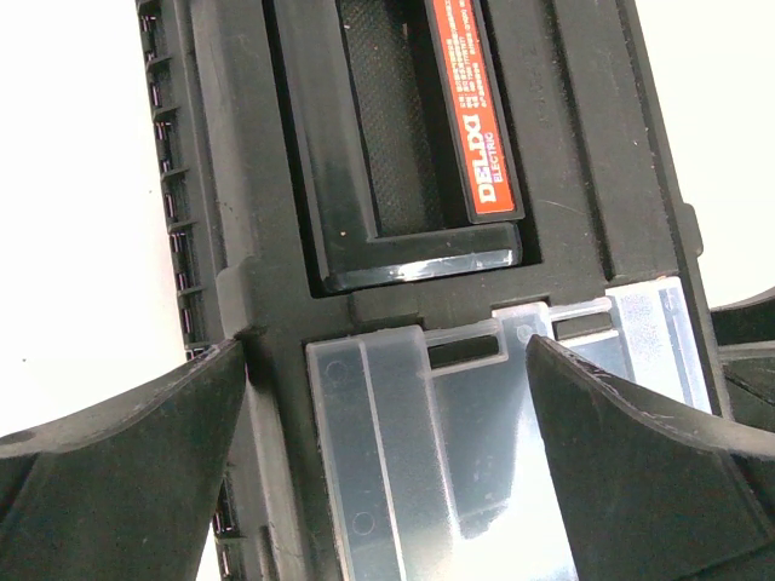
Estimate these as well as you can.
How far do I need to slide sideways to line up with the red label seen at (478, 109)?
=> right by 3.2 centimeters
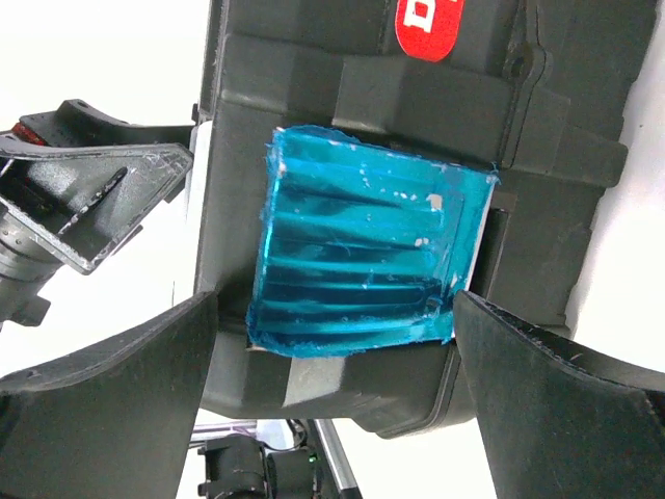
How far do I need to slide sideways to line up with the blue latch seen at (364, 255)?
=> right by 1.1 centimeters
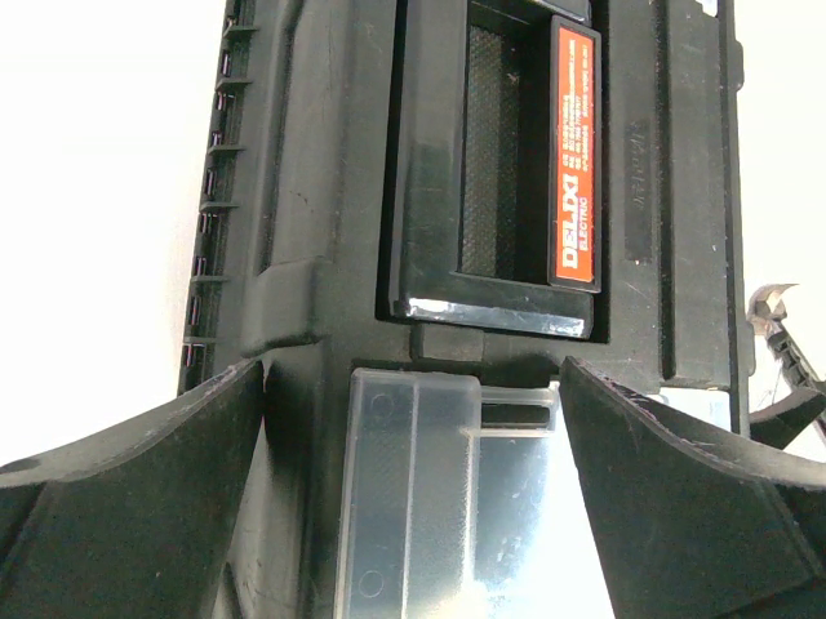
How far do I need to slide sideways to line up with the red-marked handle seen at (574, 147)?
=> right by 5.3 centimeters
